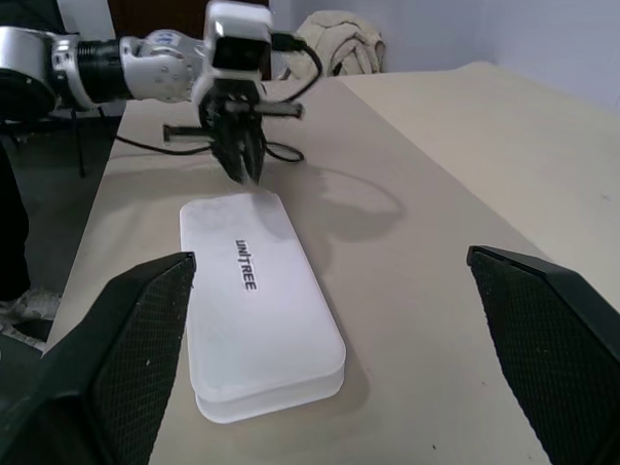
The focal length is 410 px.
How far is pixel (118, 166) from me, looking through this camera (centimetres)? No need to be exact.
43 centimetres
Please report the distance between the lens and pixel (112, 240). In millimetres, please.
327 millimetres
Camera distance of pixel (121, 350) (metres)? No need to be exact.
0.06 metres
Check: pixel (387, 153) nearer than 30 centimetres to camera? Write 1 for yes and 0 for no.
0
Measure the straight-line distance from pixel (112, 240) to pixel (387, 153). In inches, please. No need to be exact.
12 inches
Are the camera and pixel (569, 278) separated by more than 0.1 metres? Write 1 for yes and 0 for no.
0
